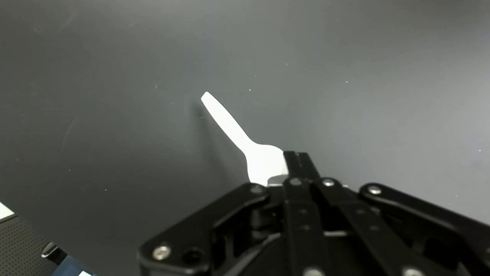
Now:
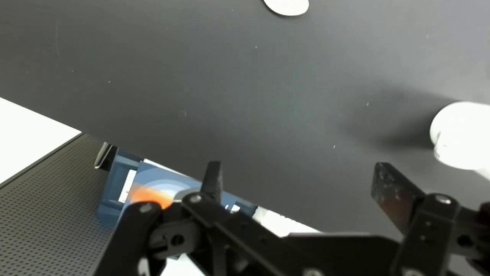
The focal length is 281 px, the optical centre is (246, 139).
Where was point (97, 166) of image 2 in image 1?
[44, 255]
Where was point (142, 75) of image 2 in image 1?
[146, 190]
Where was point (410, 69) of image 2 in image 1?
hidden
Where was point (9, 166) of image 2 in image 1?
out of view
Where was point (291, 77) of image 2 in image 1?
hidden
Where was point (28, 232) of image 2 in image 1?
out of view
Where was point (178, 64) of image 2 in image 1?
[189, 187]
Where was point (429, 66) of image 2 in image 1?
hidden
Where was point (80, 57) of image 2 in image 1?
[86, 157]
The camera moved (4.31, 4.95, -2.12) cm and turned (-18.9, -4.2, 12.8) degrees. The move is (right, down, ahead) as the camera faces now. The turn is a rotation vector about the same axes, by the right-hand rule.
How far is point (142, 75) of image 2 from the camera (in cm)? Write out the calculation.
Match in image 1: (146, 190)
Lens distortion: small
Corrected for the turn = (146, 190) rotated by (18.9, 4.2, -12.8) degrees = (173, 115)
Disparity in y = 115 - 75 = 40 px
Pixels from centre = 115 - 139 = -24 px
Depth = (focal length × move down - pixels from centre × move ahead) / disparity = (281 × 4.95 - (-24) × (-2.12)) / 40 = (1390.95 - 50.88) / 40 = 1340.07 / 40 = 33.5 cm
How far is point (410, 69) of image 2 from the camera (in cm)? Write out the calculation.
Match in image 1: hidden, so can't triangulate
Depth ≈ 35.1 cm
